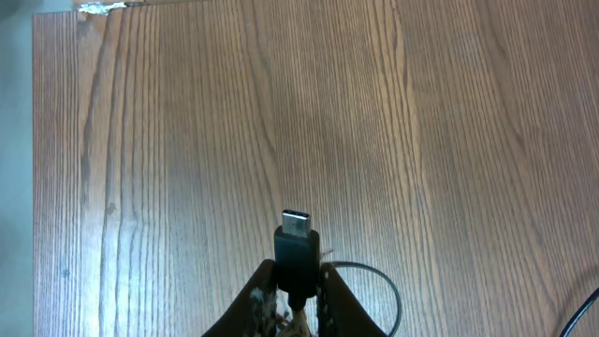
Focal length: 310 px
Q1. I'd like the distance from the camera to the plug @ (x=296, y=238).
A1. Approximately 90 millimeters

